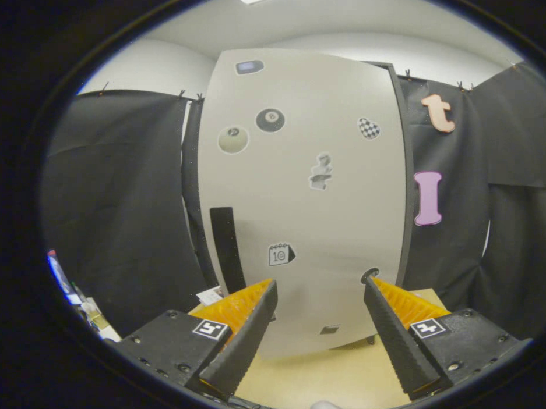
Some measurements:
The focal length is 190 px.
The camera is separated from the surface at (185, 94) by one hundred seventeen centimetres.
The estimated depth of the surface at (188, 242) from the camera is one hundred nineteen centimetres.
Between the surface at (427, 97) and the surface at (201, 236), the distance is one hundred seventy-two centimetres.
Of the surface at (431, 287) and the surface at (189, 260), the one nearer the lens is the surface at (431, 287).
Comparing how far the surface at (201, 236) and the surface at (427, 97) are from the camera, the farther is the surface at (201, 236).
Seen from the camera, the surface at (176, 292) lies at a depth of one hundred one centimetres.
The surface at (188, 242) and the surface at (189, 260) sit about fourteen centimetres from each other.
